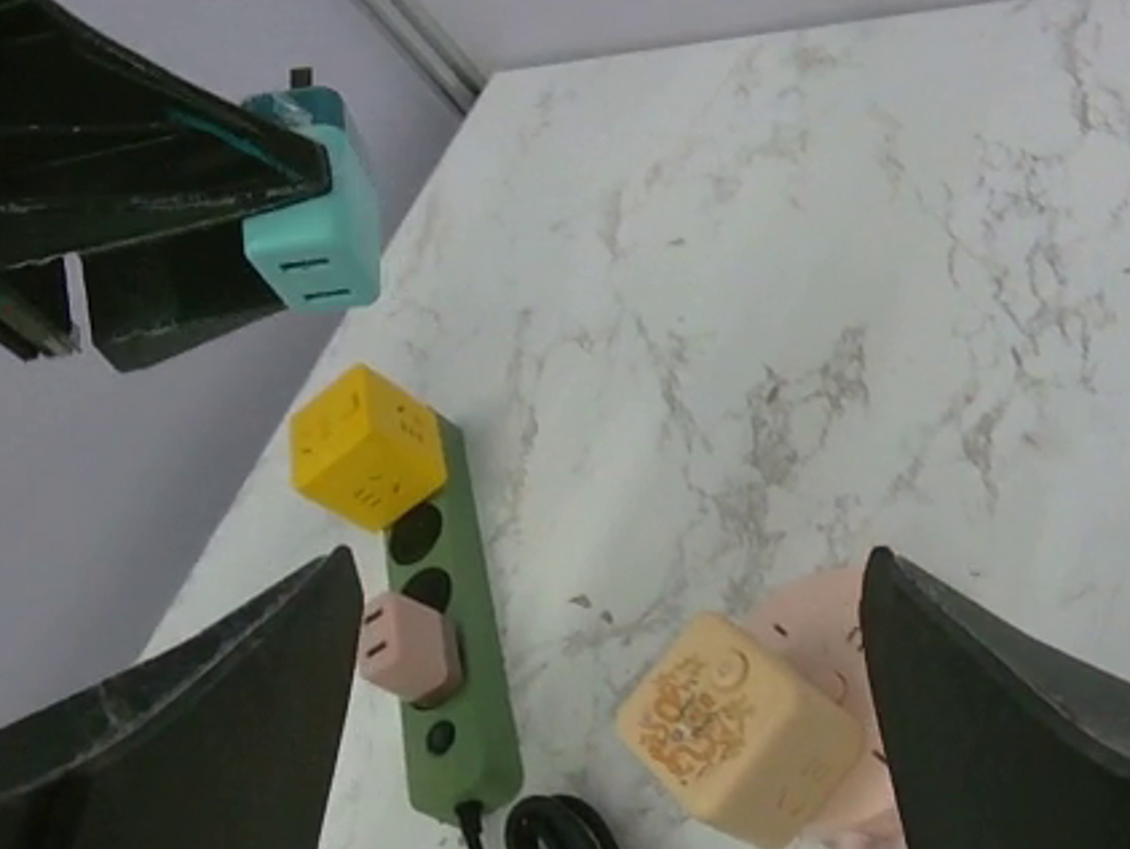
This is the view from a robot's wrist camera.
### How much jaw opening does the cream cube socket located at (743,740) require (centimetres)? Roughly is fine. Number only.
7

